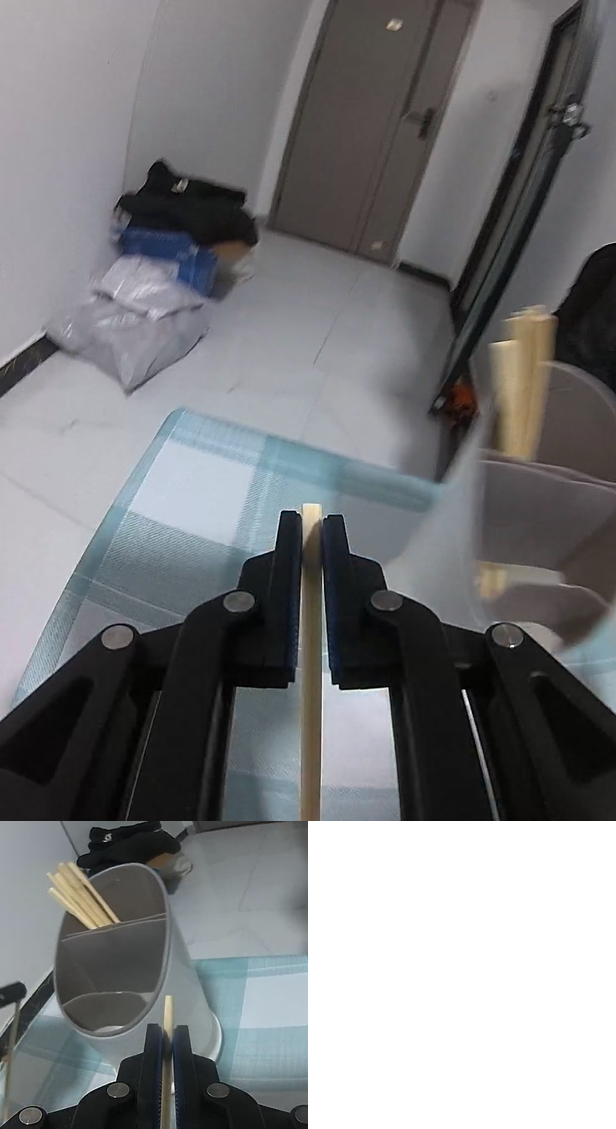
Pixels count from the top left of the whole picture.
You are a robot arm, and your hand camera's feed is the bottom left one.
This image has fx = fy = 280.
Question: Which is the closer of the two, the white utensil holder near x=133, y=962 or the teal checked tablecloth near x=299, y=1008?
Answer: The white utensil holder

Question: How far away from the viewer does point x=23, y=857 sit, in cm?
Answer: About 108.5 centimeters

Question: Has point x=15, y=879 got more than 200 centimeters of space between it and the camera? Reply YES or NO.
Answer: NO

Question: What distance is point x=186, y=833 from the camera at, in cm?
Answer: About 240.9 centimeters

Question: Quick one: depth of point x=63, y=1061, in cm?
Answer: About 33.1 centimeters

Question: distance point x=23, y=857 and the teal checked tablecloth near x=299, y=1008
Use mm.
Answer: About 1227 millimeters

